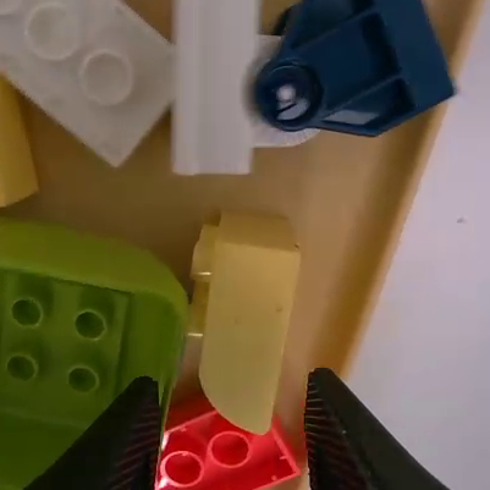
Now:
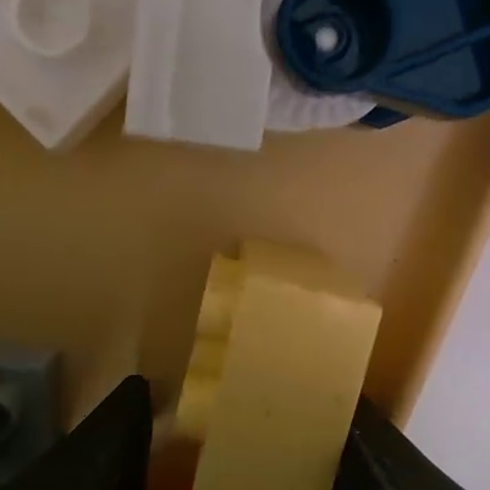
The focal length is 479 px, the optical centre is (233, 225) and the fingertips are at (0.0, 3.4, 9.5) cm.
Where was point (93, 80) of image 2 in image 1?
[141, 120]
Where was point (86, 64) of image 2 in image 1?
[134, 108]
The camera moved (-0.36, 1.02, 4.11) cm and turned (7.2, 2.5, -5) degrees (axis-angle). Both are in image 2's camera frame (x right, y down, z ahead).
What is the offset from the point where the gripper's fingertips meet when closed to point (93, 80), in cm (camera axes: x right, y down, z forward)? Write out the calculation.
Match in image 1: (141, 120)
Lens distortion: small
Without the rotation = (141, 120) rotated by (-7.2, -2.5, 5) degrees = (128, 173)
Shift in y = 173 - 80 = 93 px
Pixels from centre = 173 - 225 = -52 px
Depth = (focal length * move down - pixels from centre * move ahead) / shift = (479 * 1.02 - (-52) * 4.11) / 93 = (488.58 - (-213.72)) / 93 = 702.3 / 93 = 7.6 cm
Right of the camera = (x - centre x) * depth / focal length = (93 - 233) * 7.6 / 479 = -2.2 cm
Down from the camera = (y - centre y) * depth / focal length = (80 - 225) * 7.6 / 479 = -2.3 cm
From the fingertips = (right, down, depth) - fingertips = (-2.2, -2.3, 7.6) - (0.0, 3.4, 9.5) = (-2.2, -5.7, -1.9) cm
If I closed now, would that point be between the fingertips? no
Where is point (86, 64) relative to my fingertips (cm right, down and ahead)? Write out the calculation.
Match in image 1: (134, 108)
Lens distortion: small
Without the rotation = (134, 108) rotated by (-7.2, -2.5, 5) degrees = (122, 160)
Shift in y = 160 - 64 = 96 px
Pixels from centre = 160 - 225 = -65 px
Depth = (focal length * move down - pixels from centre * move ahead) / shift = (479 * 1.02 - (-65) * 4.11) / 96 = (488.58 - (-267.15)) / 96 = 755.73 / 96 = 7.9 cm
Right of the camera = (x - centre x) * depth / focal length = (86 - 233) * 7.9 / 479 = -2.4 cm
Down from the camera = (y - centre y) * depth / focal length = (64 - 225) * 7.9 / 479 = -2.7 cm
From the fingertips = (right, down, depth) - fingertips = (-2.4, -2.7, 7.9) - (0.0, 3.4, 9.5) = (-2.4, -6.1, -1.6) cm
If I closed now, would that point be between the fingertips? no
